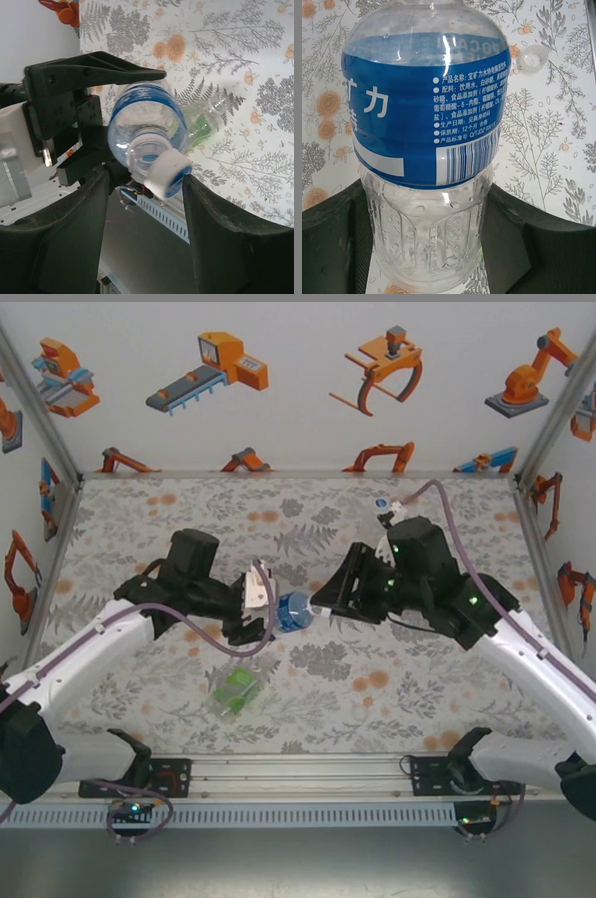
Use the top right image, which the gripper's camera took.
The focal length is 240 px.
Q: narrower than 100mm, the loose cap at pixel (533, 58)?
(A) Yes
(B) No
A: A
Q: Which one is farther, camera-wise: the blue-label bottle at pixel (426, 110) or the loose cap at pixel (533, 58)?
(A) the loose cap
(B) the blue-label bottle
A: A
